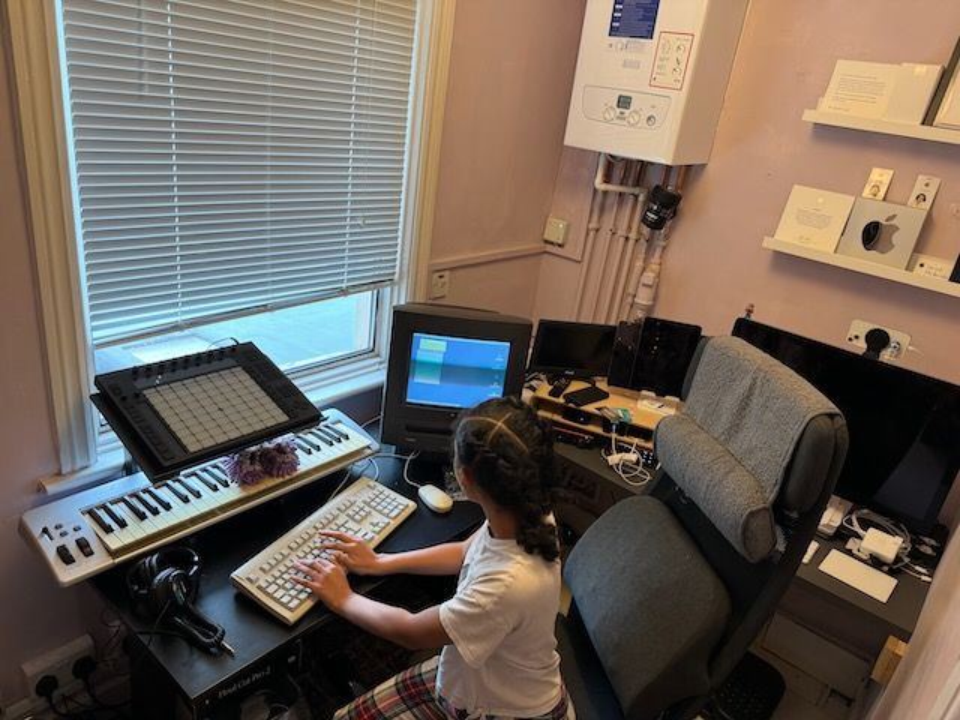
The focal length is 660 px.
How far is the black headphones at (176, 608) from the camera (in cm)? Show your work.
Edge pixels: (174, 546), (212, 655)
Actual span ≈ 20.7 cm
Apparent span = √((212 - 174)² + (655 - 546)²) = 115 px
Distance from the camera = focal length · actual span / apparent span = 660 · 20.7 / 115 = 118.8 cm
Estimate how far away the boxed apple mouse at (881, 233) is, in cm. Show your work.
Edge pixels: (845, 224), (917, 242)
Actual span ≈ 20.6 cm
Apparent span = √((917 - 845)² + (242 - 224)²) = 74 px
Distance from the camera = focal length · actual span / apparent span = 660 · 20.6 / 74 = 183.7 cm
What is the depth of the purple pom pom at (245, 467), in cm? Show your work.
Edge pixels: (241, 451), (251, 485)
Actual span ≈ 7.8 cm
Apparent span = √((251 - 241)² + (485 - 451)²) = 35 px
Distance from the camera = focal length · actual span / apparent span = 660 · 7.8 / 35 = 147.1 cm
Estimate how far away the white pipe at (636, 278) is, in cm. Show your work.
Edge pixels: (647, 229), (623, 320)
Actual span ≈ 34.2 cm
Apparent span = √((647 - 623)² + (320 - 229)²) = 94 px
Distance from the camera = focal length · actual span / apparent span = 660 · 34.2 / 94 = 240.1 cm
